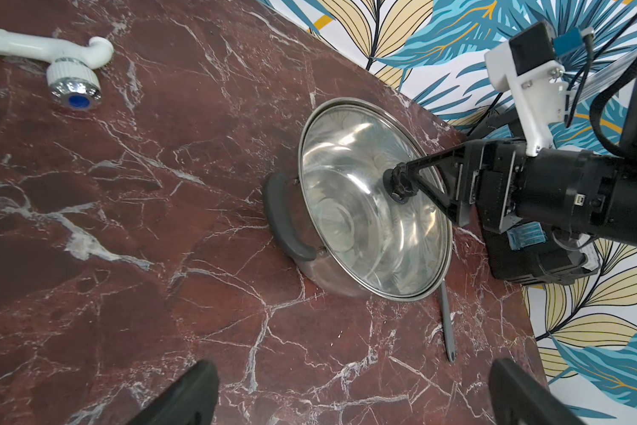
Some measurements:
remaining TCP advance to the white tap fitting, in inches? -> 10 in
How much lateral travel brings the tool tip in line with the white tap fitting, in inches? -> left 11 in
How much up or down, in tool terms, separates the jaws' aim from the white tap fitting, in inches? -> up 3 in
